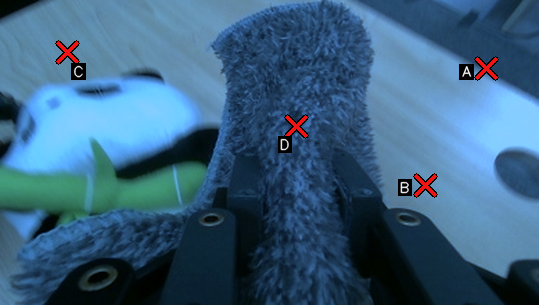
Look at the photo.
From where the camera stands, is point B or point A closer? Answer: point B
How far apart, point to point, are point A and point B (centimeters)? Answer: 121.4
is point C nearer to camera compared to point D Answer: no
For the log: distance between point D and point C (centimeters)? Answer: 37.0
